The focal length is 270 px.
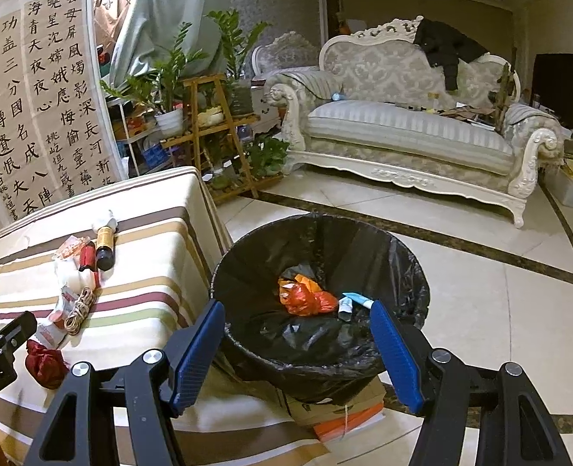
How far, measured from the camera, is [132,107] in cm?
142.6

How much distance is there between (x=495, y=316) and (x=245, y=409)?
3.372ft

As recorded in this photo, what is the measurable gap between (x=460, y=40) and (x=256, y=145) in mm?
1757

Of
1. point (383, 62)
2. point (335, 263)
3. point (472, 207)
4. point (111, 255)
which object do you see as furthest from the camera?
point (383, 62)

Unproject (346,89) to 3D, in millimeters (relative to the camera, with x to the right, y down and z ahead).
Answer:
(464, -1131, 1849)

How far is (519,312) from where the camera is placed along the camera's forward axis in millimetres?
747

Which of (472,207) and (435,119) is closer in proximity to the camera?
(435,119)

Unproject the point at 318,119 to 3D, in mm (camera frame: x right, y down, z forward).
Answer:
(189, -684, 1499)

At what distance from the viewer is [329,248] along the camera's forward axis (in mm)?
446

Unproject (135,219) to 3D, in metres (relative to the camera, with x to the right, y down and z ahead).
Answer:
(-0.218, -0.020, 0.341)

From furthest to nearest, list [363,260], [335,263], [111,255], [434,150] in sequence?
[434,150], [335,263], [363,260], [111,255]

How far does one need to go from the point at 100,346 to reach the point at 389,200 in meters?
1.544

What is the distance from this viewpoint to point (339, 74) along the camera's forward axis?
184.1 centimetres

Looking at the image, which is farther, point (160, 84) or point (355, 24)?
point (355, 24)

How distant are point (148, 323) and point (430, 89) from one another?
207.3 cm

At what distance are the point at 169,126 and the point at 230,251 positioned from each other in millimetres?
1119

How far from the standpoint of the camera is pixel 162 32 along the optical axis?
1.131 meters

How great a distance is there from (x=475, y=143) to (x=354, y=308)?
1.286m

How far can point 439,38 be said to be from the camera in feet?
4.301

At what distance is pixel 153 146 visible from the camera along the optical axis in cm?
142.4

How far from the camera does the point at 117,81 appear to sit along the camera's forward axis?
1.019 m

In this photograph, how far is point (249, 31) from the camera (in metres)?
2.538

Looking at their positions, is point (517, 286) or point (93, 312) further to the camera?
point (517, 286)
